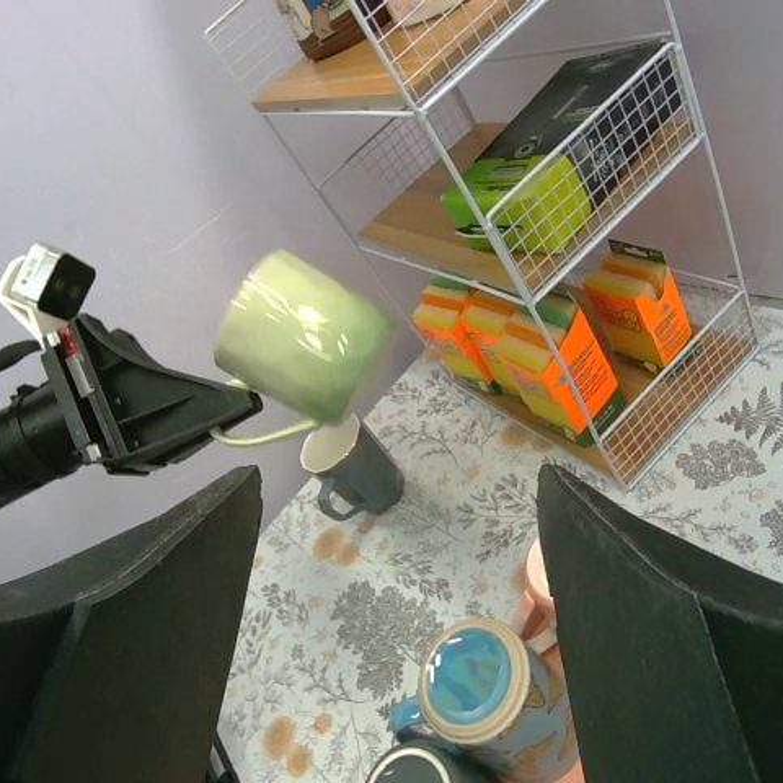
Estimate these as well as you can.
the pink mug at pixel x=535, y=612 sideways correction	Right: 4.2 in.
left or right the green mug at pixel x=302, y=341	Left.
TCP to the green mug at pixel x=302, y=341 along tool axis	7.3 in.
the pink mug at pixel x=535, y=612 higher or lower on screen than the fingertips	Lower.
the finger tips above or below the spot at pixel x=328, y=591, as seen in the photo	Above.
